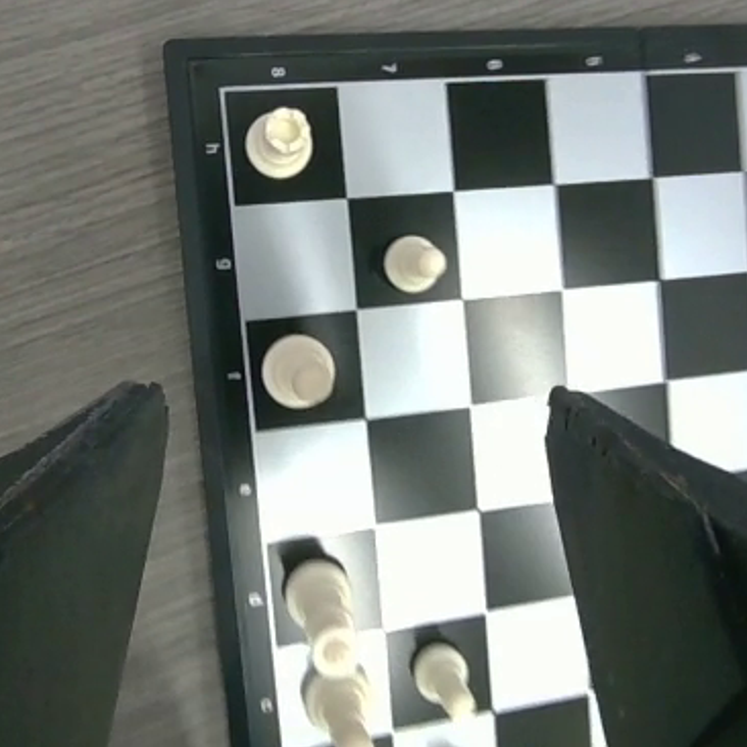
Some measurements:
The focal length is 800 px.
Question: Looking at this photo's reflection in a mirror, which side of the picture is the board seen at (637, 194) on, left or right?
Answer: Left.

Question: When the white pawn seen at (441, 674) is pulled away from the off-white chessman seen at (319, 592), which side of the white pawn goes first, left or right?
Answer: Right.

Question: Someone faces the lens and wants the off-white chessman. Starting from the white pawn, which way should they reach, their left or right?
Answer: Right.

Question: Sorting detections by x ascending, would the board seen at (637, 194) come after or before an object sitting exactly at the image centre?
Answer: After.

